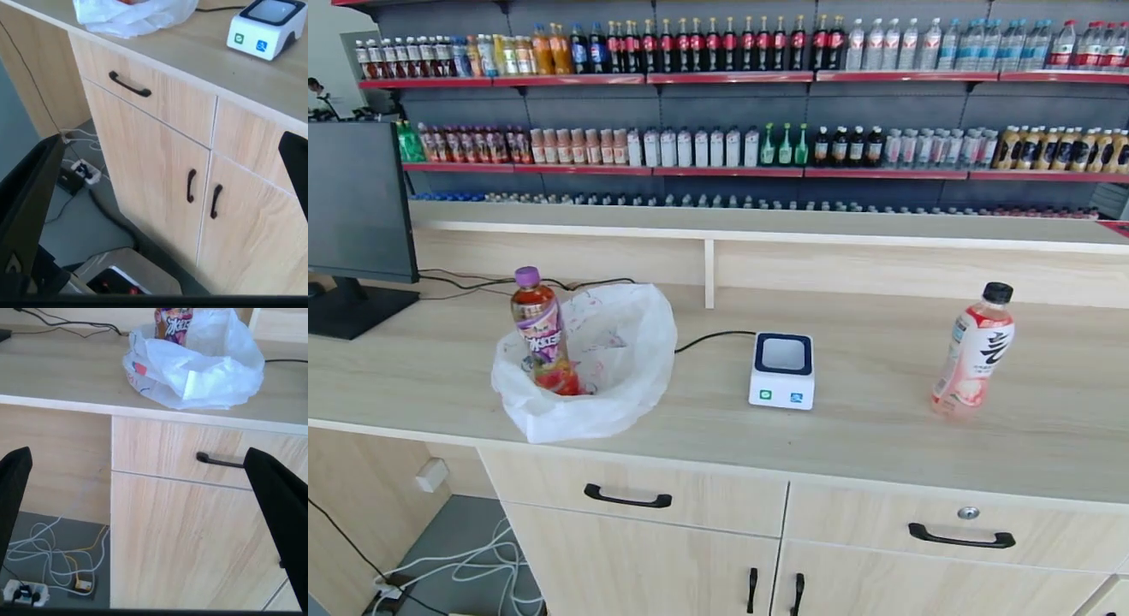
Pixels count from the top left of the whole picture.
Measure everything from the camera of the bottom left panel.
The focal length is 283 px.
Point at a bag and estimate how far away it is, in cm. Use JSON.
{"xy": [205, 364], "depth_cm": 40.3}
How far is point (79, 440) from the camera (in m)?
1.111
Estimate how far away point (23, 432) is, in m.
1.142
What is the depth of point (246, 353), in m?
0.537
